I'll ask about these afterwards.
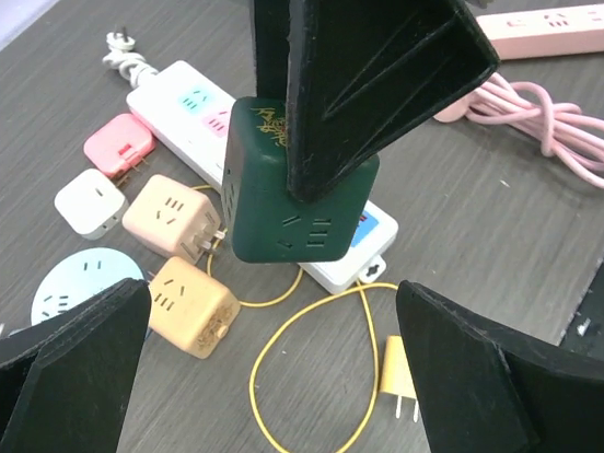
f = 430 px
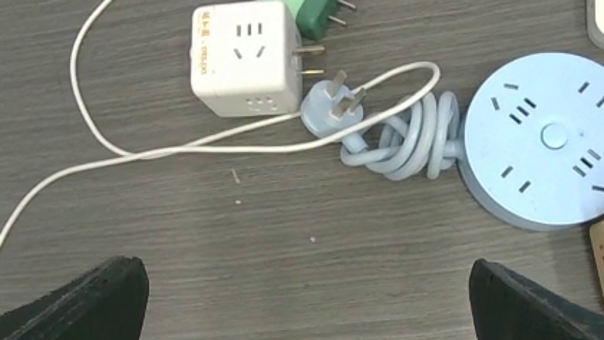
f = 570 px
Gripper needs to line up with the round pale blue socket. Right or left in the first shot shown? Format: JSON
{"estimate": "left"}

